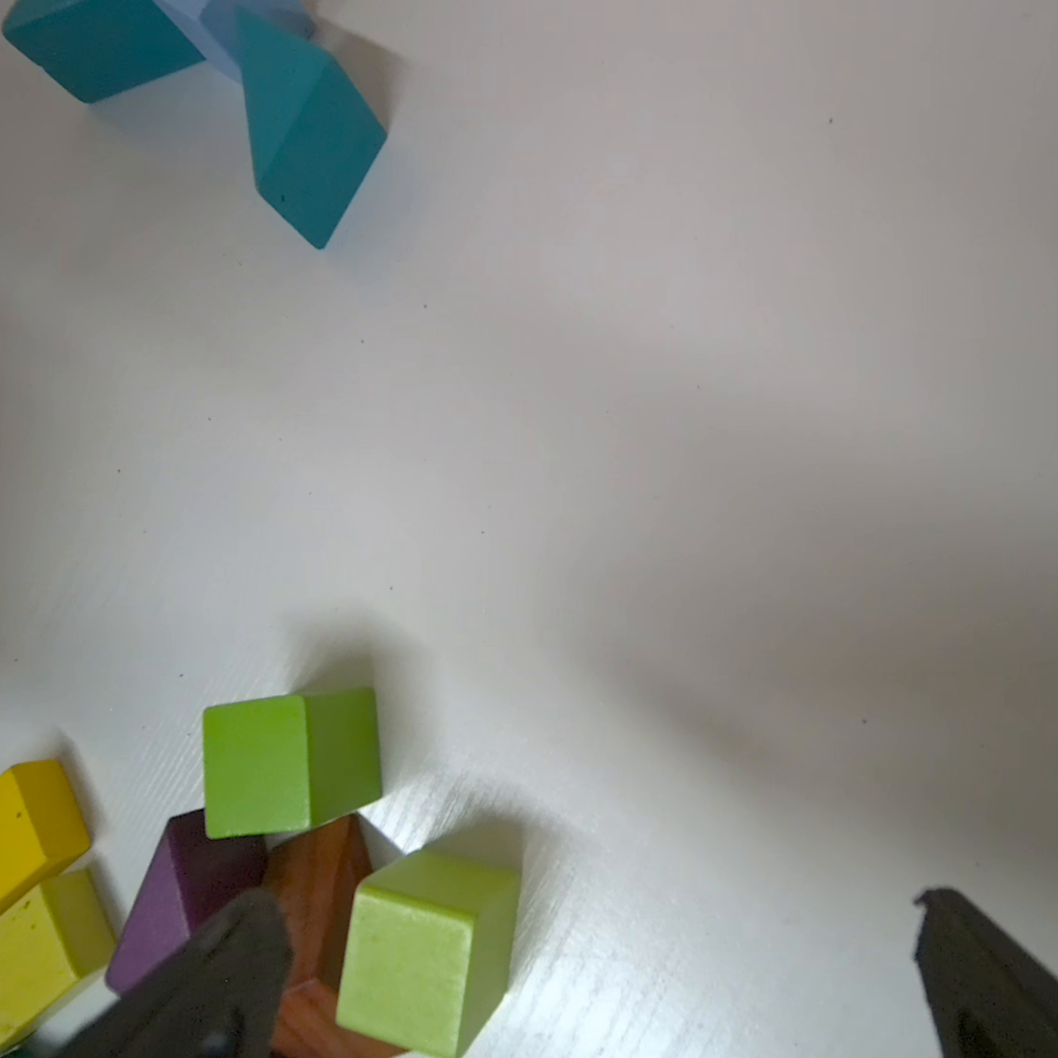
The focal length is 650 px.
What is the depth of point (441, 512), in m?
0.185
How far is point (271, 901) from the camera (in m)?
0.097
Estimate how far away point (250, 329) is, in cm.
20.6
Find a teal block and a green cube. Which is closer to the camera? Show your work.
Teal block: at (315, 130), depth: about 18.6 cm
Green cube: at (423, 981), depth: about 14.1 cm
Comparison: 14.1 < 18.6
Closer to the camera: green cube
